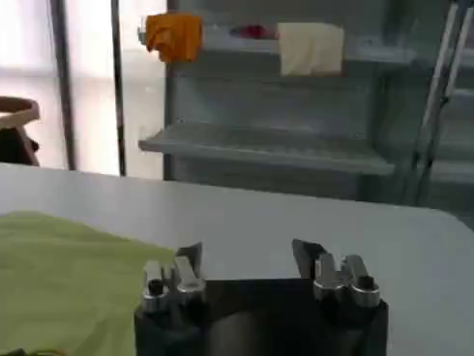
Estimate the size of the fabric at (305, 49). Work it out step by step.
Actual span ≈ 19.6 cm
Endpoints: (280, 49), (342, 49)
Apparent span = 342 − 280 = 62 px
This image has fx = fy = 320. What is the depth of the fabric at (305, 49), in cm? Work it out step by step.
Distance from the camera = focal length × actual span / apparent span = 320 × 19.6 / 62 = 101.2 cm
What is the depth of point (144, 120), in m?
1.77
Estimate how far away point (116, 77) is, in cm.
100.4
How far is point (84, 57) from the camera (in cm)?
172.3
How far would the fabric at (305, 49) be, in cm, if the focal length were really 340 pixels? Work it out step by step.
Distance from the camera = focal length × actual span / apparent span = 340 × 19.6 / 62 = 107.5 cm
